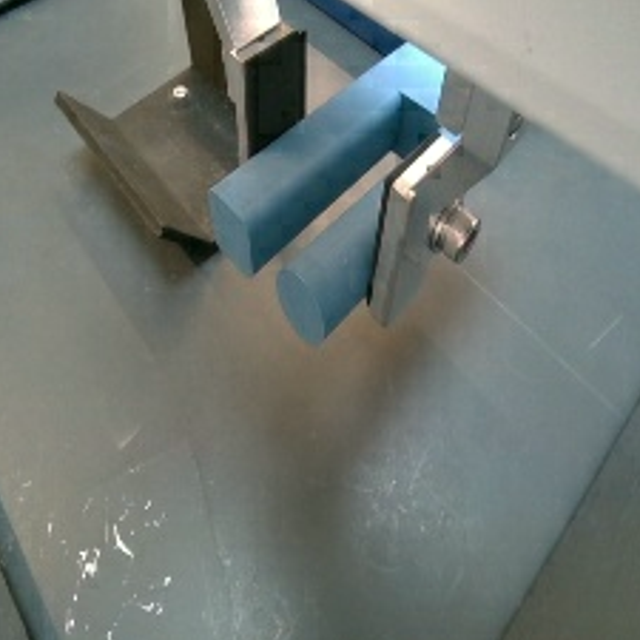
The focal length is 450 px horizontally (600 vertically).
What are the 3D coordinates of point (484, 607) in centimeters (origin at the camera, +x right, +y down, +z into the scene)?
(6.9, 9.1, 19.0)

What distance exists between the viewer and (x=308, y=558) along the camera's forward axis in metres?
0.195

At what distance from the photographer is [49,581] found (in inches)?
7.30

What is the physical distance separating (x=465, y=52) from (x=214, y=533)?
0.588 ft

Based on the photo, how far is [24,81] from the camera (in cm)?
33.1

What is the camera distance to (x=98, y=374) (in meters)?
0.228

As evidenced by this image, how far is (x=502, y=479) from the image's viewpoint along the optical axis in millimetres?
214

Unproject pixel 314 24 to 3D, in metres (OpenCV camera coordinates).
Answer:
(-0.005, -0.187, 0.372)

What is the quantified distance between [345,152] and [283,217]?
0.033 m

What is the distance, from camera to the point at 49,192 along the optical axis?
28.3cm

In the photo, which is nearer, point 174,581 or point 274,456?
point 174,581

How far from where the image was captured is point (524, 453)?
220 millimetres

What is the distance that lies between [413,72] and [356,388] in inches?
4.52

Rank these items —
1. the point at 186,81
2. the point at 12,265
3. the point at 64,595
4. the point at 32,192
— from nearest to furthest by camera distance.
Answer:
the point at 64,595, the point at 12,265, the point at 32,192, the point at 186,81

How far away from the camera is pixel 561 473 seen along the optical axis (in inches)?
8.53

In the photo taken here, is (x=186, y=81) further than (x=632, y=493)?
Yes

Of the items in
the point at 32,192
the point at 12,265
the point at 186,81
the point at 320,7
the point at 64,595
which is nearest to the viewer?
the point at 64,595

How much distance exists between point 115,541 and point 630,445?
0.237m

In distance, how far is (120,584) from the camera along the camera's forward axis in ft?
0.612

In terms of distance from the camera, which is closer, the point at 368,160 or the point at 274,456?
the point at 368,160

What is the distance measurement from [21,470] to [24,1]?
33.9cm

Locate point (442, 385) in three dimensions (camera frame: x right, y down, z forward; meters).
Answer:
(0.063, 0.025, 0.234)

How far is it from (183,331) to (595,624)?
206 millimetres
